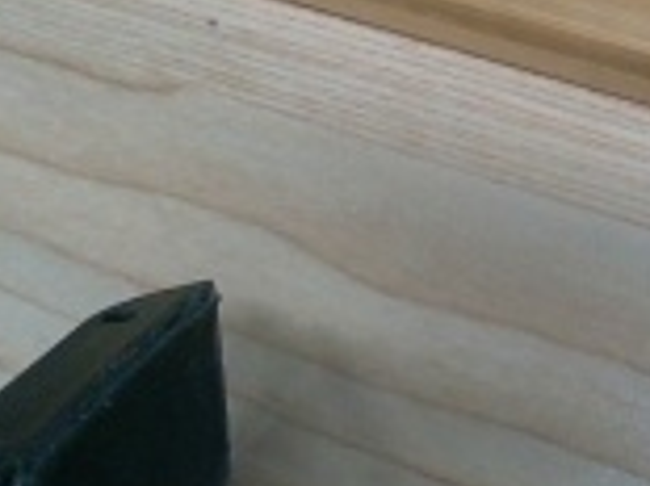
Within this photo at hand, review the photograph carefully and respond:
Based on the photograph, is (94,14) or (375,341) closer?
(375,341)

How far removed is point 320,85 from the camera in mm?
130

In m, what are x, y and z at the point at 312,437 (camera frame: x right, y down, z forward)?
(-0.001, 0.022, 0.103)

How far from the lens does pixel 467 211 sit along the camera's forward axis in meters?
0.115

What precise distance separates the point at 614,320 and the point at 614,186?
0.76 inches

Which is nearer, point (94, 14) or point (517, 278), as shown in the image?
point (517, 278)

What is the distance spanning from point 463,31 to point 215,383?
6.1 centimetres

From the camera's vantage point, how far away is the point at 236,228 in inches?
4.72

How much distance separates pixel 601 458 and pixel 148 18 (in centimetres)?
9.1

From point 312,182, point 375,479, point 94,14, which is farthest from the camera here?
point 94,14

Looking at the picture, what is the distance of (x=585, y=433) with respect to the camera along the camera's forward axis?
0.098 metres

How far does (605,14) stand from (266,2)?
51 mm

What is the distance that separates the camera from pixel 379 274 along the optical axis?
113 mm

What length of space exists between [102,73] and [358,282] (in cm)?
5.1

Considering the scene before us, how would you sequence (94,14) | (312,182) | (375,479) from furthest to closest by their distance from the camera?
(94,14) > (312,182) > (375,479)

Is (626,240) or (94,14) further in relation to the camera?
(94,14)

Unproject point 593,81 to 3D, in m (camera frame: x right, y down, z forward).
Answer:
(0.036, -0.022, 0.118)

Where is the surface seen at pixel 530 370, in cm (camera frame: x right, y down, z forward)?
(2.4, 1.5, 10.3)

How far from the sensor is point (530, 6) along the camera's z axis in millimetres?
119

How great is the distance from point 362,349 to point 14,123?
6.0cm

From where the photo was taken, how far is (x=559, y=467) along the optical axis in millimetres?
96

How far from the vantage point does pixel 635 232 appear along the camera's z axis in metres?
0.110

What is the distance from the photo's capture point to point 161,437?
7.9cm
